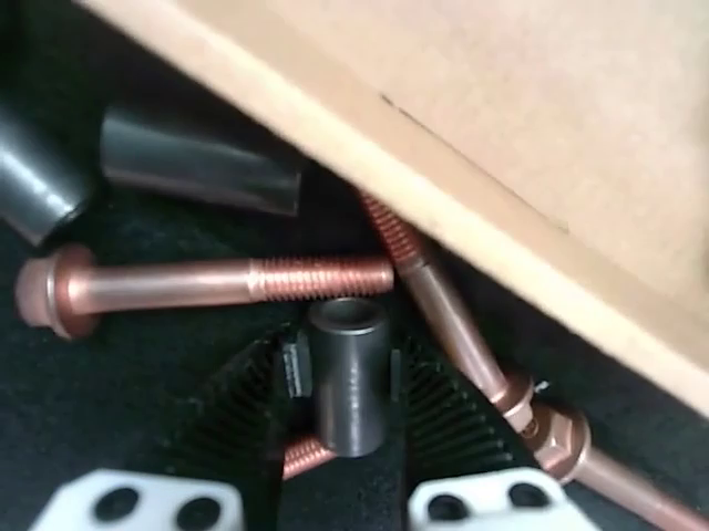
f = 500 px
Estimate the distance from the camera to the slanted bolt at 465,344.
10.3 centimeters

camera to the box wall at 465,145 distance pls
9.0 centimeters

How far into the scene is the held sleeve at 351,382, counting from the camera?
10.2 centimeters

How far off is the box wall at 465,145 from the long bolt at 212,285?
5.5 centimeters

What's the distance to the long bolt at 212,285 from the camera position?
9.7 centimeters

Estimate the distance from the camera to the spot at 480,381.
10.6 centimeters

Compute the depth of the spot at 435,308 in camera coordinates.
10.0 centimeters

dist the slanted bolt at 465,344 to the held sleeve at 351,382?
2.5 centimeters

